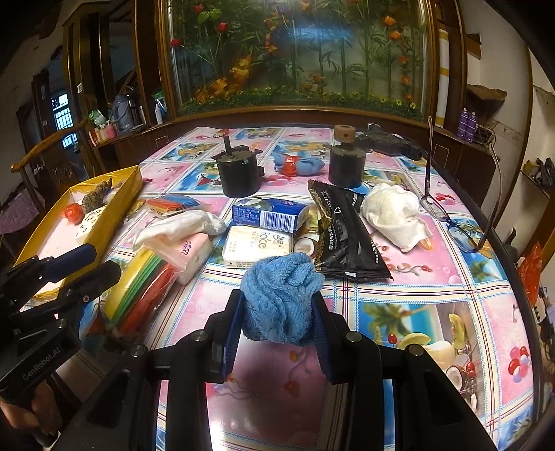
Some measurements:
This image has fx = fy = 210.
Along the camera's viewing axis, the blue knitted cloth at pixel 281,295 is 10.0 cm out.
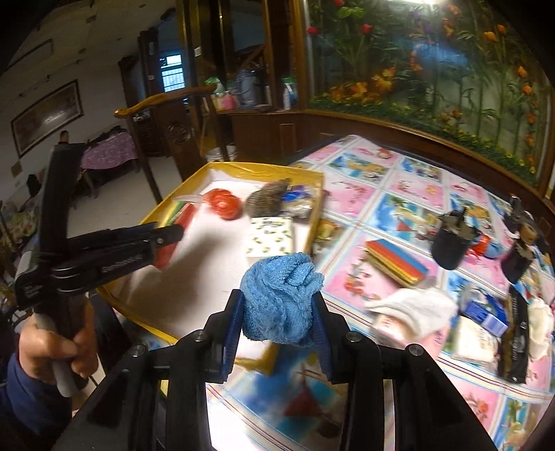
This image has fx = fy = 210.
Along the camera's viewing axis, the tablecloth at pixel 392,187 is 39.4 cm out.
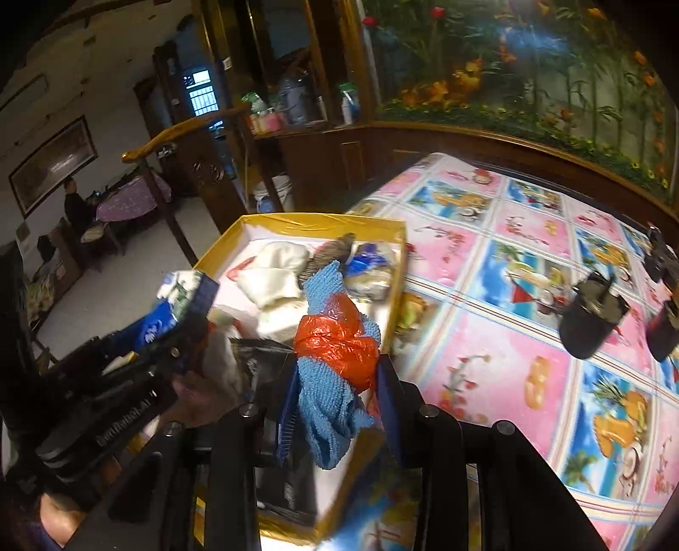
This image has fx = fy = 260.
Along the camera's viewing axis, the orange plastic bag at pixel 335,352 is 10.6 cm out.
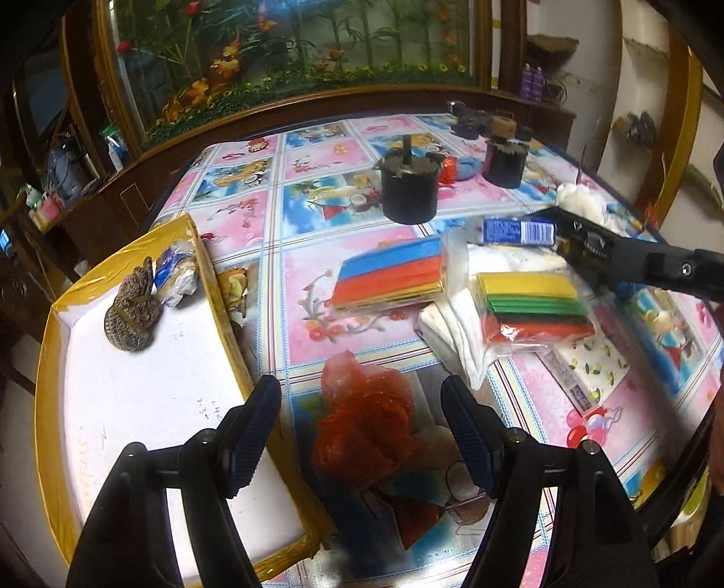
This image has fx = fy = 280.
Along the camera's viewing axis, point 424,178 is 23.2 cm out.
